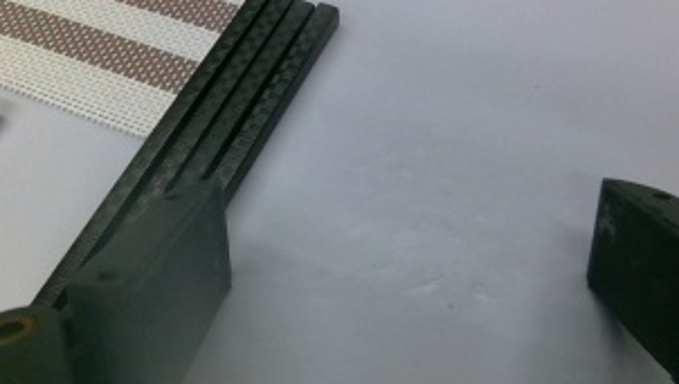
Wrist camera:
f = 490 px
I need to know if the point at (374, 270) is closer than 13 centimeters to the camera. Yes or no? yes
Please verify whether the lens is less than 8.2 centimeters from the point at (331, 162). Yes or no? no
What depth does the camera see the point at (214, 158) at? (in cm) ~11.3 centimeters
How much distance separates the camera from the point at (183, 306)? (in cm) ~7.4 centimeters
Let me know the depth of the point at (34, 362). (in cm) ~5.2 centimeters
